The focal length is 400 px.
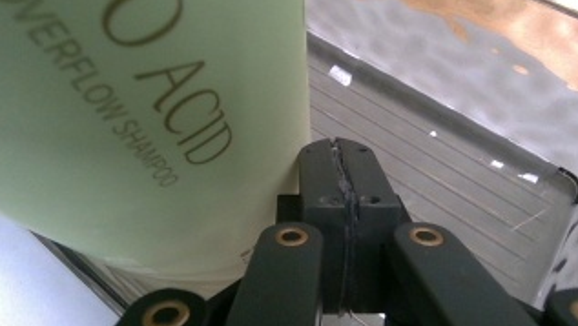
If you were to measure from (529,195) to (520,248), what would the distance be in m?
0.03

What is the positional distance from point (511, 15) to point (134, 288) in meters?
0.18

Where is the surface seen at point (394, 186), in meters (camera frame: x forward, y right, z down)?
(0.181, 0.048, 0.011)

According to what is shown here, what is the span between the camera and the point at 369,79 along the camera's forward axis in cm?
20.7

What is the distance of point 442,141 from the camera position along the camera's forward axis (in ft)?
0.62

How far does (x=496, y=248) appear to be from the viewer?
0.548 feet

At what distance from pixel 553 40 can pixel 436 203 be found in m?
0.08

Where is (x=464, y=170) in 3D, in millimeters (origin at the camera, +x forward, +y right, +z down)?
(183, 82, 3)

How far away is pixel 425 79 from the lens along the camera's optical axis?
19.4 cm

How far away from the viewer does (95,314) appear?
0.17 m

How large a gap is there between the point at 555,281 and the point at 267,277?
0.479 feet

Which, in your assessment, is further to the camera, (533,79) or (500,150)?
(500,150)

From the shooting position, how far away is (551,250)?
0.17 meters

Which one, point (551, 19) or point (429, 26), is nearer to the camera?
point (551, 19)

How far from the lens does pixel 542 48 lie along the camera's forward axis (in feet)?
0.47

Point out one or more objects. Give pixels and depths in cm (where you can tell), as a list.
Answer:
- tray floor [462,133]: 19.0 cm
- green bottle [97,68]

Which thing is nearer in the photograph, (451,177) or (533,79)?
(533,79)

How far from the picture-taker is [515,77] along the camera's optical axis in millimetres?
160
